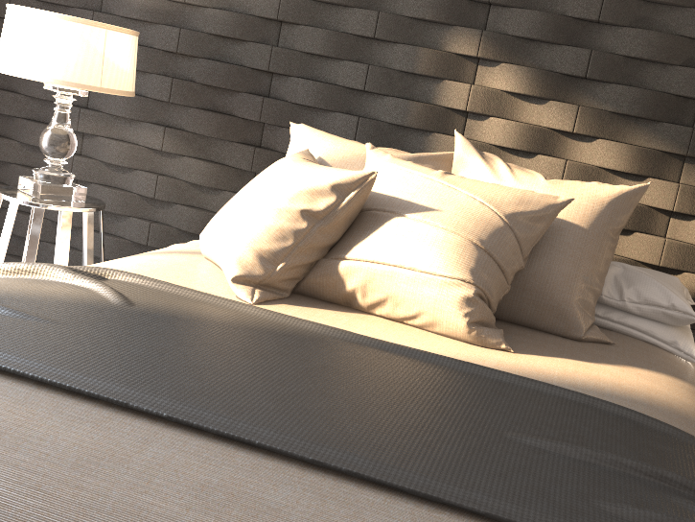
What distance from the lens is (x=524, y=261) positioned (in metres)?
2.29

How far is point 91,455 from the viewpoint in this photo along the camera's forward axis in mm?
1295

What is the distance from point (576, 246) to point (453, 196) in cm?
42

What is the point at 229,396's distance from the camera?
147 cm

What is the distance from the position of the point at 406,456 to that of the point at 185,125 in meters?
2.41

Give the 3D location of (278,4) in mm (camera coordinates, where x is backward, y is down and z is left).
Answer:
(-3255, -988, 263)

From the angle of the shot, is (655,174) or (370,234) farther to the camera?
(655,174)

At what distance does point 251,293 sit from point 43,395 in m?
0.76

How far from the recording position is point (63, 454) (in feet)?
4.25

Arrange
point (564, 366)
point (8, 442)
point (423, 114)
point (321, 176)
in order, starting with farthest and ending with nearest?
point (423, 114) > point (321, 176) > point (564, 366) > point (8, 442)

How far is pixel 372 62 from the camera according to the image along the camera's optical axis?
321 centimetres

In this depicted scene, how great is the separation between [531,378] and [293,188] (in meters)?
0.78

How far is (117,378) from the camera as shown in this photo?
1473 millimetres

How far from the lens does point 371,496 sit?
49.8 inches

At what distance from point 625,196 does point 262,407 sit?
4.85 ft

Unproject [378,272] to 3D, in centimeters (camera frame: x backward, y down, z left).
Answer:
(-215, 3, -8)

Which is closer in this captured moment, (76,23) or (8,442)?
(8,442)

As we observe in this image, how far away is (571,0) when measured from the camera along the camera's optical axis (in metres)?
2.93

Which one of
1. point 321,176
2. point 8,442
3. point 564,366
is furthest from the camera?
point 321,176

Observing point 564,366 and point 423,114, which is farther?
point 423,114

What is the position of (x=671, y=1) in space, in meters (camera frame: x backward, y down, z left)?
(-2.80, -0.89, -1.11)

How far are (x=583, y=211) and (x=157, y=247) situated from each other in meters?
1.87

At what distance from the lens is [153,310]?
1.85 meters
